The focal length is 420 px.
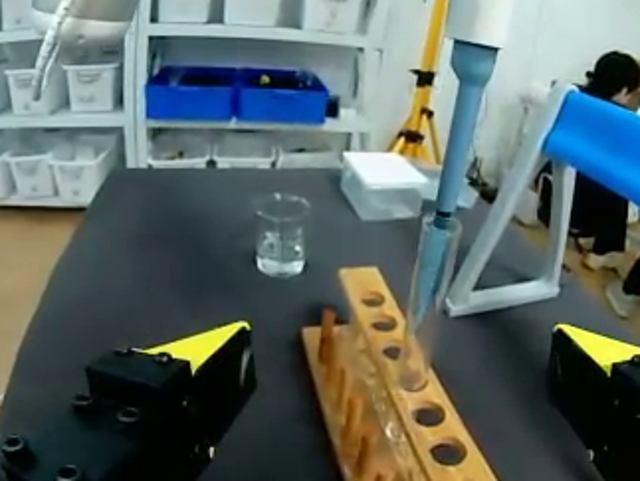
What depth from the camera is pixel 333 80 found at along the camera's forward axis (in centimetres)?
233.7

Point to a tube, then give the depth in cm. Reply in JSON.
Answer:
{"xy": [411, 371], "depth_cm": 26.4}

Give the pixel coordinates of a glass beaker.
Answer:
[280,234]

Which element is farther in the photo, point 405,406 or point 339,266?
point 339,266

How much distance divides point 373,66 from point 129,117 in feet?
4.399

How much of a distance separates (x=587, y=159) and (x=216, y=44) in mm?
2243

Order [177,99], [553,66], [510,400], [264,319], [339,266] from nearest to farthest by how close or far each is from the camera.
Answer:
[510,400] → [264,319] → [339,266] → [177,99] → [553,66]

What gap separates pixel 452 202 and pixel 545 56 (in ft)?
9.850

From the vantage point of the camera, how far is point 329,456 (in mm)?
300

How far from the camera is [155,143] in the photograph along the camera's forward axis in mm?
2050

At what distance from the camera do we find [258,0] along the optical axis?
5.269 ft

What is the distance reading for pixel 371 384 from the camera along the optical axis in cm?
32.1

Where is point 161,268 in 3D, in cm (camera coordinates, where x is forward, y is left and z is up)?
(49.1, 19.6, -3.8)

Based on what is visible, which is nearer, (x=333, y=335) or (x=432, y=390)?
(x=432, y=390)

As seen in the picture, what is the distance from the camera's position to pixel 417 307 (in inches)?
9.01

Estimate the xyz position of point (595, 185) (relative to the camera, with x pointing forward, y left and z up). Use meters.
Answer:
(1.495, -1.165, 0.212)

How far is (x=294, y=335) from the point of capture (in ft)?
1.379

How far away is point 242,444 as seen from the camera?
11.94 inches

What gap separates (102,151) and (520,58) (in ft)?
8.783
